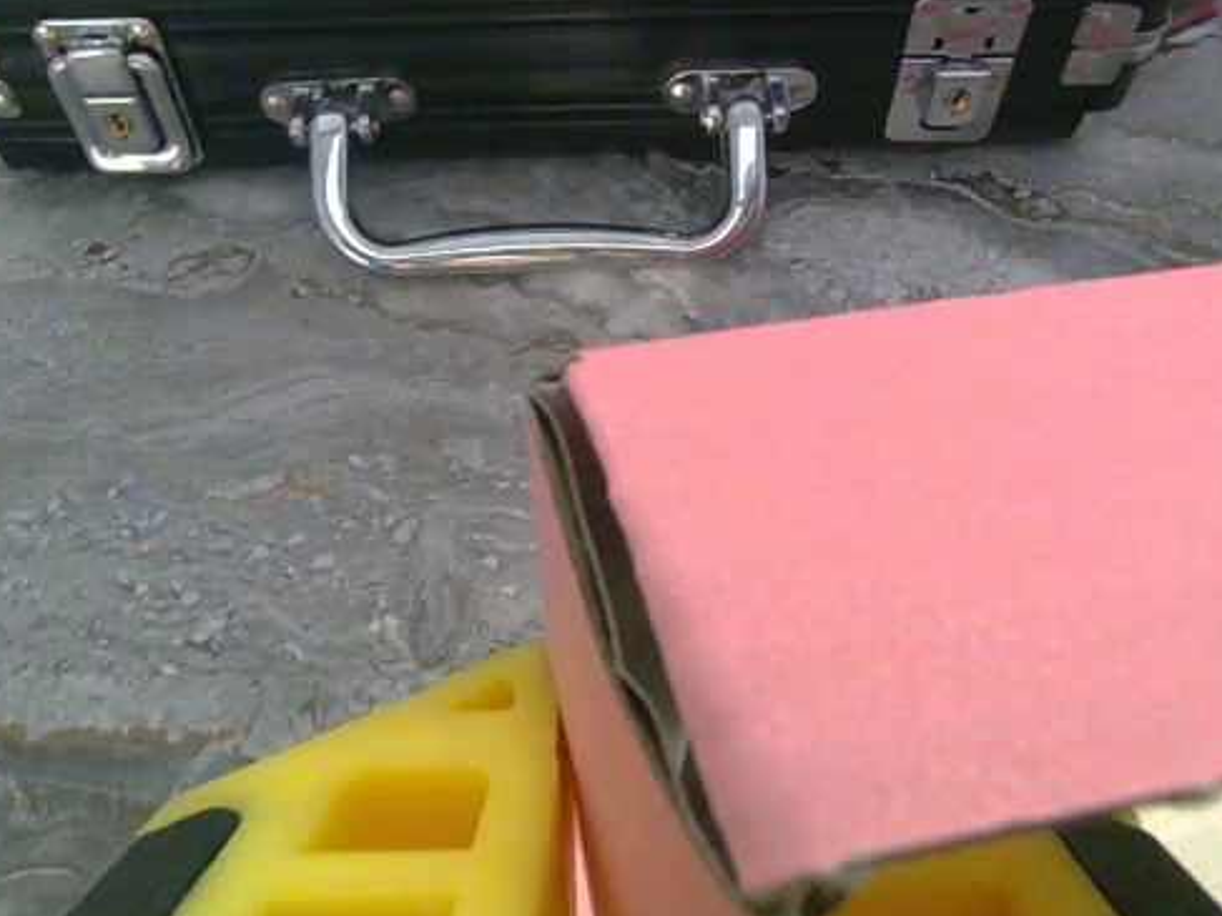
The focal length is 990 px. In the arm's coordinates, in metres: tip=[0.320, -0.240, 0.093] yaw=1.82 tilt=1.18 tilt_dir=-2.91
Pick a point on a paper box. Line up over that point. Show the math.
Paper box: at (914, 578)
Going straight down, the gripper lands at: (635, 710)
Gap right in the image ~ 0.014 m
Gap up in the image ~ -0.009 m (measured parallel to the ground, though from here the point appears above the landing spot)
Image right, in the arm's axes = (cos(yaw), sin(yaw)) = (cos(1.82), sin(1.82)) = (-0.247, 0.969)
Image up, in the arm's axes = (-sin(yaw), cos(yaw)) = (-0.969, -0.247)
Move = gap right * image right + gap up * image up = 0.014 * (-0.247, 0.969) + (-0.009) * (-0.969, -0.247) = (0.005, 0.016) m
New position = tip + move = (0.320, -0.240) + (0.005, 0.016) = (0.325, -0.224) m
Length of the move = sqrt(0.005**2 + 0.016**2) = 0.017 m
Lined up before moving (within 0.02 m)? 0.017 < 0.02, so yes
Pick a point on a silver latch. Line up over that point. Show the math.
Silver latch: at (964, 36)
Going straight down, the gripper lands at: (635, 710)
Gap right in the image ~ 0.077 m
Gap up in the image ~ 0.166 m
Image right, in the arm's axes = (cos(yaw), sin(yaw)) = (cos(1.82), sin(1.82)) = (-0.247, 0.969)
Image up, in the arm's axes = (-sin(yaw), cos(yaw)) = (-0.969, -0.247)
Move = gap right * image right + gap up * image up = 0.077 * (-0.247, 0.969) + 0.166 * (-0.969, -0.247) = (-0.180, 0.034) m
New position = tip + move = (0.320, -0.240) + (-0.180, 0.034) = (0.140, -0.206) m
Length of the move = sqrt((-0.180)**2 + 0.034**2) = 0.183 m
Lined up before moving (within 0.02 m)? 0.183 >= 0.02, so no
